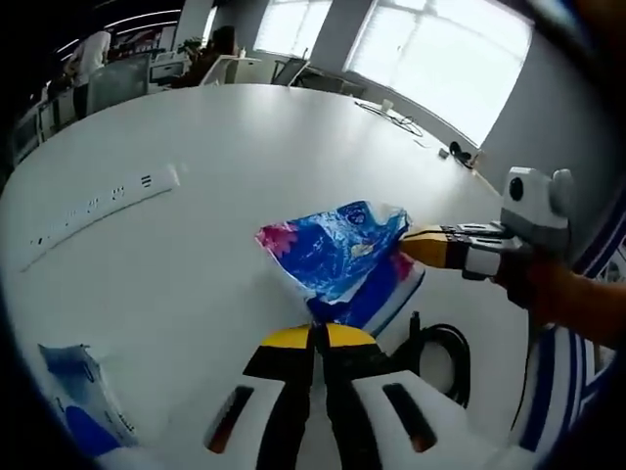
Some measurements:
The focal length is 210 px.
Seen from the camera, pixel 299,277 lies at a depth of 13 cm.
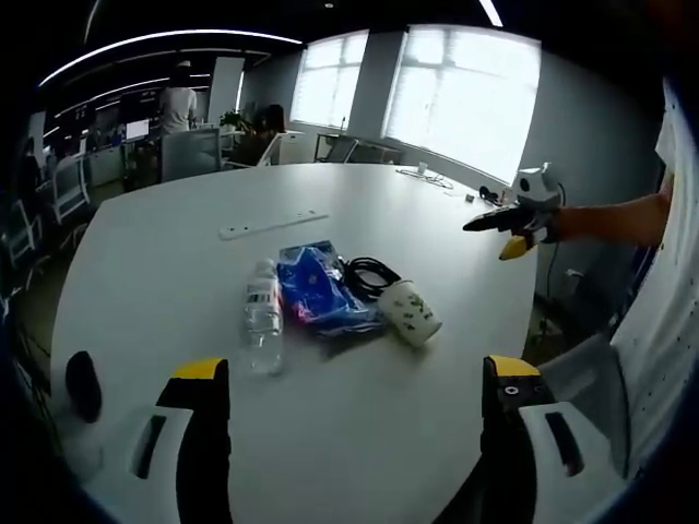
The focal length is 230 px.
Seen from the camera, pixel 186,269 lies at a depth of 34 cm.
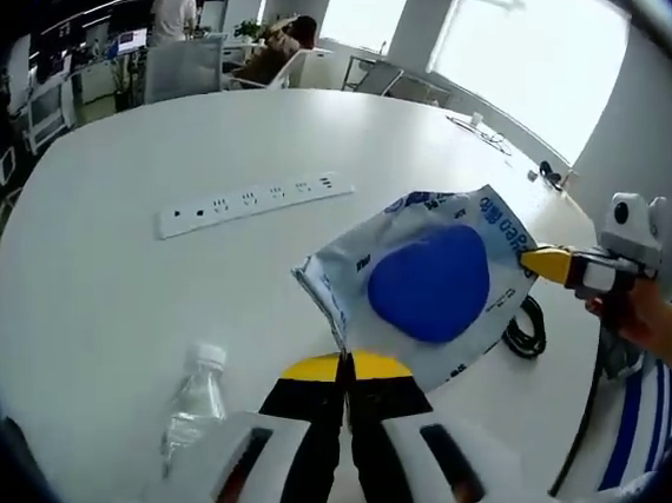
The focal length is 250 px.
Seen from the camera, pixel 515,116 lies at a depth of 155 cm.
